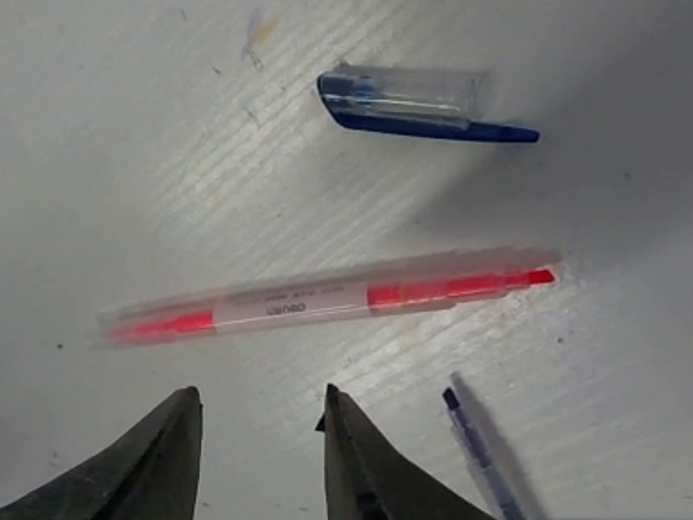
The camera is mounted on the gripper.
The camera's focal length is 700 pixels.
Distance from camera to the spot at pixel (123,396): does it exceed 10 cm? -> yes
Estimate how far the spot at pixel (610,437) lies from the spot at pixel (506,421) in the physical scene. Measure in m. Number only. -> 0.026
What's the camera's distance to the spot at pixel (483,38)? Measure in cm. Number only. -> 16.0
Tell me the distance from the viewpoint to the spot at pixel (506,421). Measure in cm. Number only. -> 19.4
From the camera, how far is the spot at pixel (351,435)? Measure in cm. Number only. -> 11.2
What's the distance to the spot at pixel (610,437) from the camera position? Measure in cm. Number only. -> 18.7
